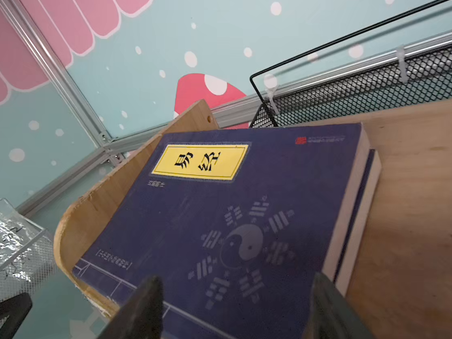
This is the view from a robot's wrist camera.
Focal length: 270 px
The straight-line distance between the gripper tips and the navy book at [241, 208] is 66 millimeters.
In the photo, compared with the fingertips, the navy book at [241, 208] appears higher.
